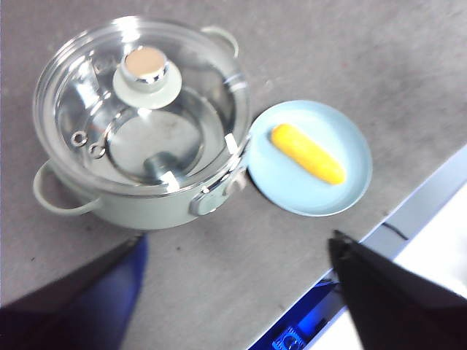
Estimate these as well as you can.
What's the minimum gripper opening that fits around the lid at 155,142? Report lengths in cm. approx. 23.8 cm
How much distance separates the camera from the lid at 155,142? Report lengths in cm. approx. 46.6 cm
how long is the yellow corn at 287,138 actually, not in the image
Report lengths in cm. approx. 13.4 cm
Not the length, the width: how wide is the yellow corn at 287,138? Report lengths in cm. approx. 4.0 cm
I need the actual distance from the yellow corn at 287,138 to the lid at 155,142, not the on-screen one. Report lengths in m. approx. 0.198 m
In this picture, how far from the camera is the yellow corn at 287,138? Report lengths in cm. approx. 50.9 cm
